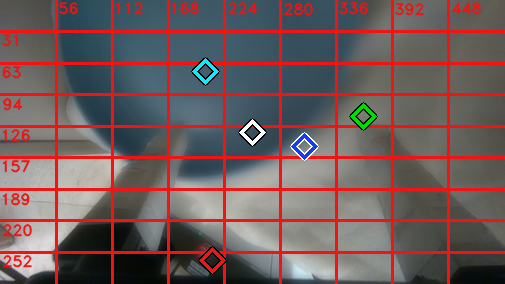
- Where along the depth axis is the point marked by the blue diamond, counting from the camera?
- 15 cm
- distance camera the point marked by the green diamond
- 13 cm
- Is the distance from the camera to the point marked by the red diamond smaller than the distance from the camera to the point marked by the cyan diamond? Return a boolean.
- False
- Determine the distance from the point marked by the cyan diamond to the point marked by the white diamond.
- 5 cm
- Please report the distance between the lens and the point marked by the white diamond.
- 15 cm
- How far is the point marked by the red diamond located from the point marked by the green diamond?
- 40 cm
